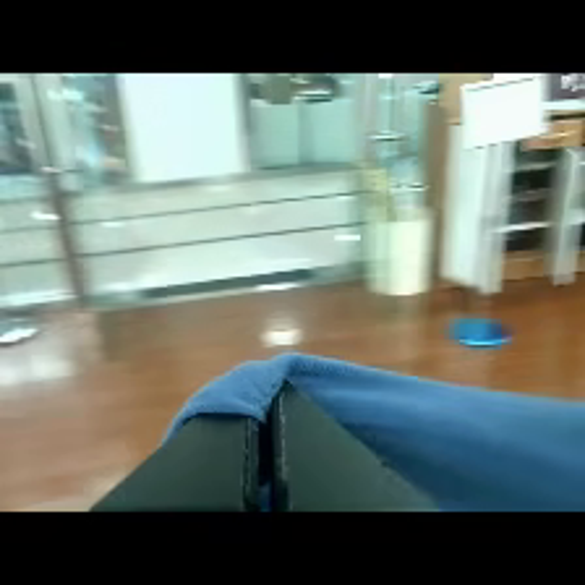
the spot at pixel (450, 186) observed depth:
232.6 centimetres
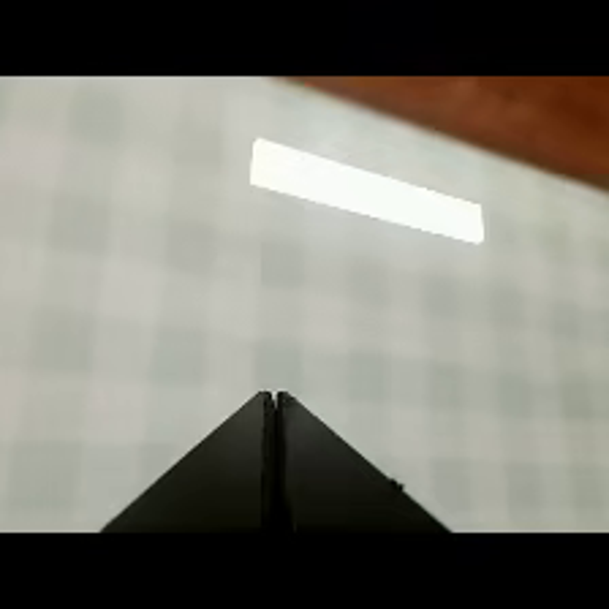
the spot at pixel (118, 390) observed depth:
42.6 centimetres
